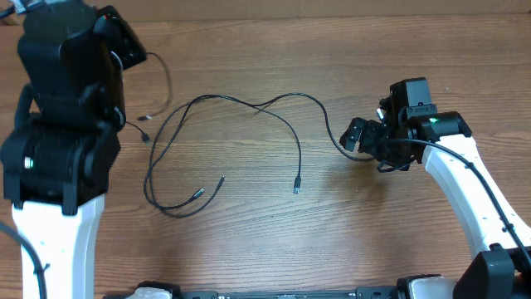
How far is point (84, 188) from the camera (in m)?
0.33
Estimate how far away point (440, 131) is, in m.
0.54
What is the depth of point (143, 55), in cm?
45.6
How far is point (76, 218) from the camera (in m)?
0.33
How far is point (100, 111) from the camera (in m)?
0.37
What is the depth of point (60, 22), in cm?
31.2
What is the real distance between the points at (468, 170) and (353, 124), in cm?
27.6
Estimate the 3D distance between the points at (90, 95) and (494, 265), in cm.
44.2
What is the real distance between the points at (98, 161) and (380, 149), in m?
0.52
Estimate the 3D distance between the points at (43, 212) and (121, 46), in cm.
21.0
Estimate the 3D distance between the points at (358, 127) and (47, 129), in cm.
55.6
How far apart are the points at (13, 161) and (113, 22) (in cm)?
18.4
